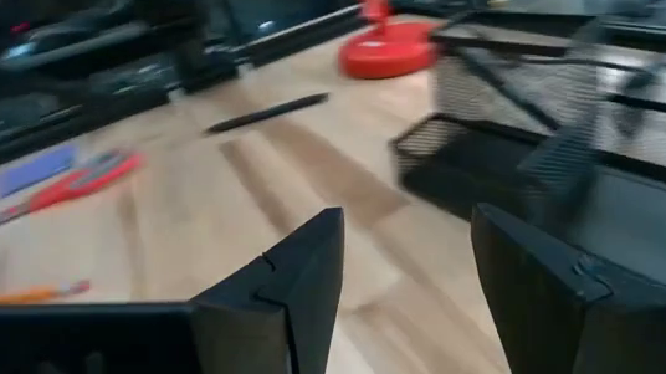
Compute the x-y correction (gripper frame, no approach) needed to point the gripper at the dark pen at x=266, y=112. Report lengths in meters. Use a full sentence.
To center the dark pen at x=266, y=112 on the tool axis, the gripper moves 0.137 m left and 0.067 m down.
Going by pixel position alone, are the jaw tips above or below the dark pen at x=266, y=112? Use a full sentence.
In the 2D image, the jaw tips are below the dark pen at x=266, y=112.
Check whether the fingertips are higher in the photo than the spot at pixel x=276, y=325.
Yes.
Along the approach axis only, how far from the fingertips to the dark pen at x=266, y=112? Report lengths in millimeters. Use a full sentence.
The forward offset of the dark pen at x=266, y=112 from the gripper's fingertips along the approach axis is 356 mm.
